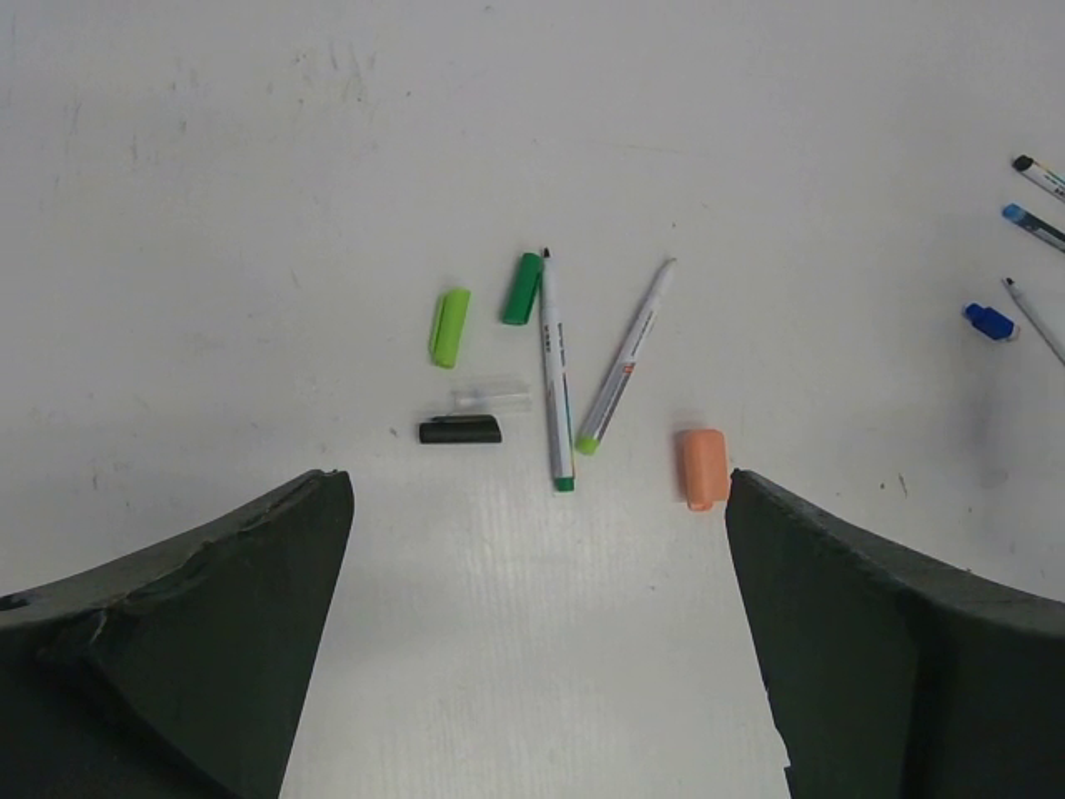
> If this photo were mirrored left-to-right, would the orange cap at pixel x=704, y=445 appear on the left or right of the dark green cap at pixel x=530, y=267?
left
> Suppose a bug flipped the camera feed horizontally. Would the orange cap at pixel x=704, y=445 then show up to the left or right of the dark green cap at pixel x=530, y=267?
left
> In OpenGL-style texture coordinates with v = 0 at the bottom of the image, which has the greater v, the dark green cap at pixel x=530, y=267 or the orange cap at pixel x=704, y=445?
the dark green cap
